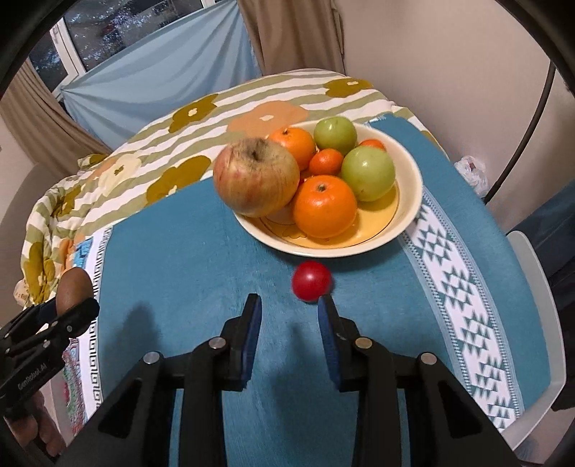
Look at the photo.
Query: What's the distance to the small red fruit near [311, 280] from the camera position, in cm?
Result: 16.9 cm
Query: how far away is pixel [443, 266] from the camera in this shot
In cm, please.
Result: 17.2 cm
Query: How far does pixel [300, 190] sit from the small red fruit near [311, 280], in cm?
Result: 7.6 cm
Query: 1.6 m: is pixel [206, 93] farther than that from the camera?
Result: No
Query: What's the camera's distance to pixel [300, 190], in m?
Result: 0.183 m
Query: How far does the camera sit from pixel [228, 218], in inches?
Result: 9.7 in
